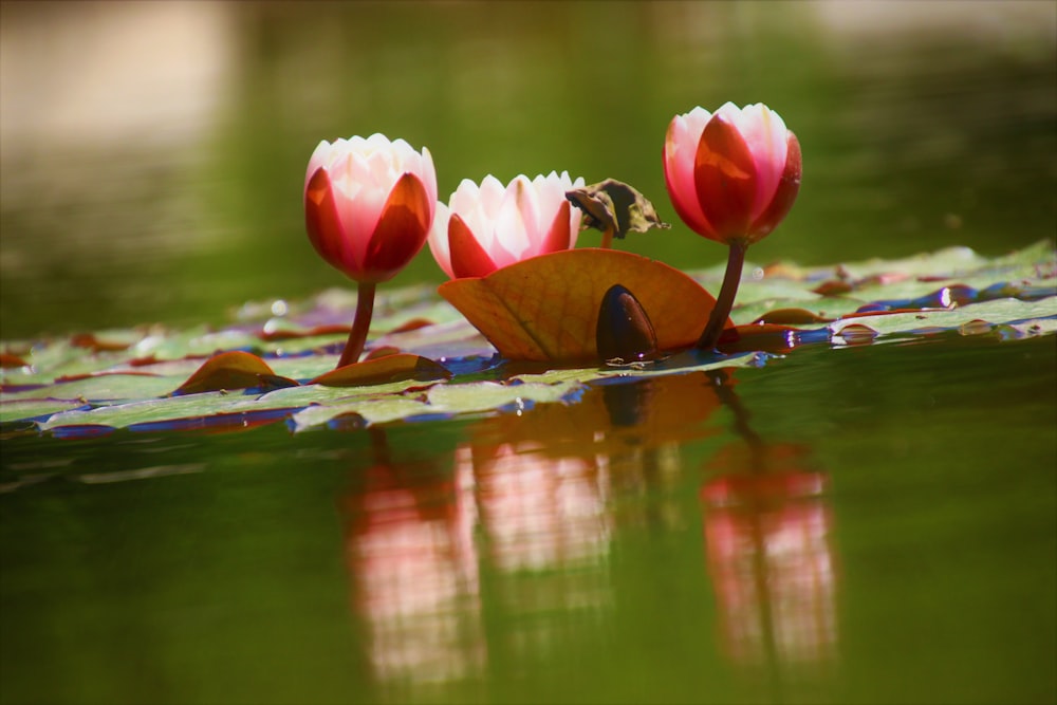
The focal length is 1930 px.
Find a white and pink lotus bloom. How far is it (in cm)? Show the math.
Position in the image: (368, 216)
Edge pixels: (355, 362), (376, 133)
Span in the image = √((376 − 355)² + (362 − 133)²) = 230 px
True span ≈ 10.8 cm
Depth = focal length × true span ÷ span in the image = 1930 × 10.8 ÷ 230 = 90.6 cm
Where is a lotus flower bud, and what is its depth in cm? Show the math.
Position in the image: (503, 223)
Edge pixels: (429, 246), (582, 185)
Span in the image = √((582 − 429)² + (246 − 185)²) = 165 px
True span ≈ 8.0 cm
Depth = focal length × true span ÷ span in the image = 1930 × 8.0 ÷ 165 = 93.6 cm
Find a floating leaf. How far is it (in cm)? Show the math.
Position in the image: (575, 300)
Edge pixels: (452, 304), (712, 298)
Span in the image = √((712 − 452)² + (304 − 298)²) = 260 px
True span ≈ 12.2 cm
Depth = focal length × true span ÷ span in the image = 1930 × 12.2 ÷ 260 = 90.6 cm
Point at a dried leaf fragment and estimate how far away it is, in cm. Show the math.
Position in the image: (615, 208)
Edge pixels: (566, 193), (670, 225)
Span in the image = √((670 − 566)² + (225 − 193)²) = 109 px
True span ≈ 5.1 cm
Depth = focal length × true span ÷ span in the image = 1930 × 5.1 ÷ 109 = 90.3 cm
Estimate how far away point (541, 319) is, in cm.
91.7
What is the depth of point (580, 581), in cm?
62.0
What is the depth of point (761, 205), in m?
0.882
